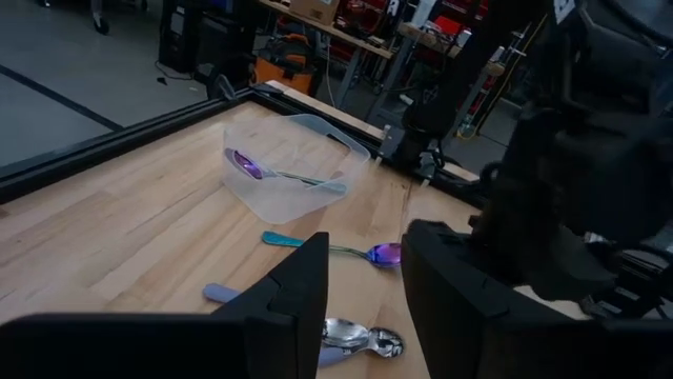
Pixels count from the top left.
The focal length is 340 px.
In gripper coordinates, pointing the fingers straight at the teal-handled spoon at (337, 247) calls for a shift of 1 in to the left and 7 in down.
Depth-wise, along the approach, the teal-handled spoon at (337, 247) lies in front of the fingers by 12 in.
